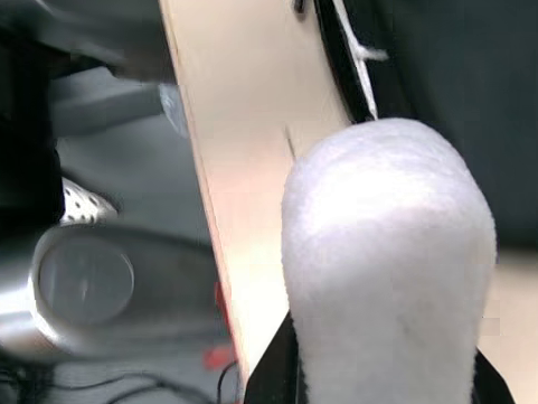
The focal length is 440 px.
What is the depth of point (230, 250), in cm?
19.7
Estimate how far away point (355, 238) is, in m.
0.06
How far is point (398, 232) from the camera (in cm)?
5.5
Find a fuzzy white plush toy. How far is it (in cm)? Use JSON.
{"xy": [387, 302], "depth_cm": 5.6}
